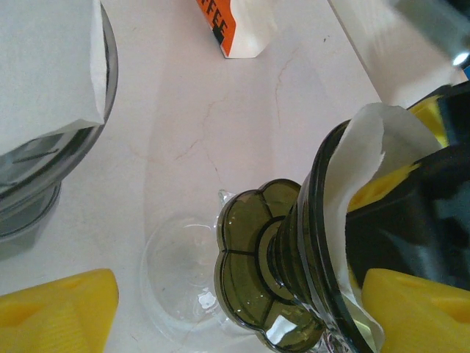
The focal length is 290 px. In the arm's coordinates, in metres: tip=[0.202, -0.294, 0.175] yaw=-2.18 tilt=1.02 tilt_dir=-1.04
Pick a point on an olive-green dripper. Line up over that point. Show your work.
Olive-green dripper: pixel (276, 286)
Going straight down, the gripper lands at: (120, 299)
Error right in the picture ≈ 0.054 m
Error up in the picture ≈ 0.003 m
Picture right, in the arm's axes = (cos(yaw), sin(yaw)) = (cos(-2.18), sin(-2.18)) = (-0.572, -0.820)
Picture up, in the arm's axes = (-sin(yaw), cos(yaw)) = (0.820, -0.572)
Move = error right × picture right + error up × picture up = 0.054 × (-0.572, -0.820) + 0.003 × (0.820, -0.572) = (-0.028, -0.046) m
Target = tip + move = (0.202, -0.294) + (-0.028, -0.046) = (0.174, -0.340) m
Distance to move = √((-0.028)² + (-0.046)²) = 0.054 m
Lined up before the move (within 0.02 m)? 0.054 ≥ 0.02, so no
